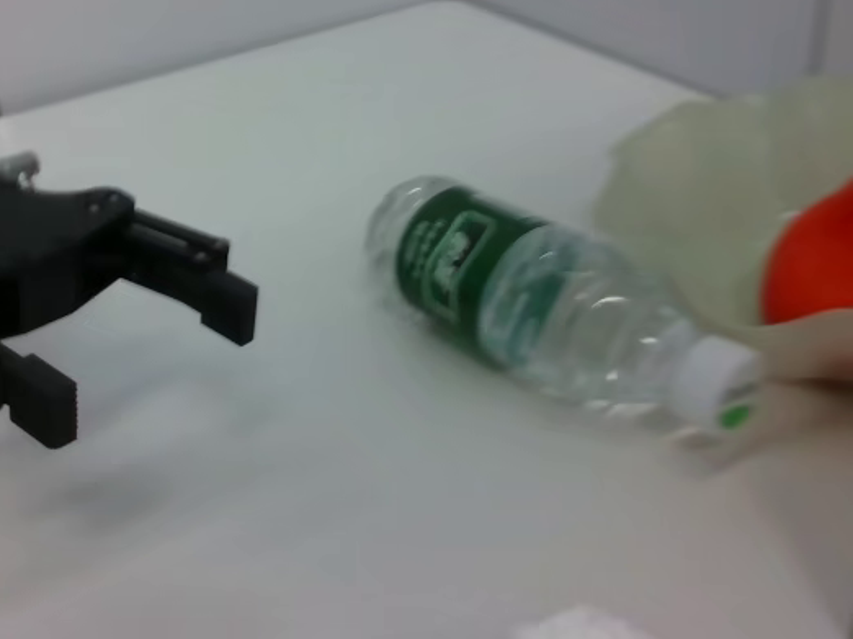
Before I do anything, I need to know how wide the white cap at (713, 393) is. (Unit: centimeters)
2.8 centimeters
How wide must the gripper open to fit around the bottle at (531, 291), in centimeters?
6.3 centimeters
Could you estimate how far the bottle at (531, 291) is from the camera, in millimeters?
381 millimeters
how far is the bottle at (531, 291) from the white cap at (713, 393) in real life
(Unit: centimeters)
7.7 centimeters
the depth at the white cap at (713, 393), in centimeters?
33.3 centimeters
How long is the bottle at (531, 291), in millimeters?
177 millimeters
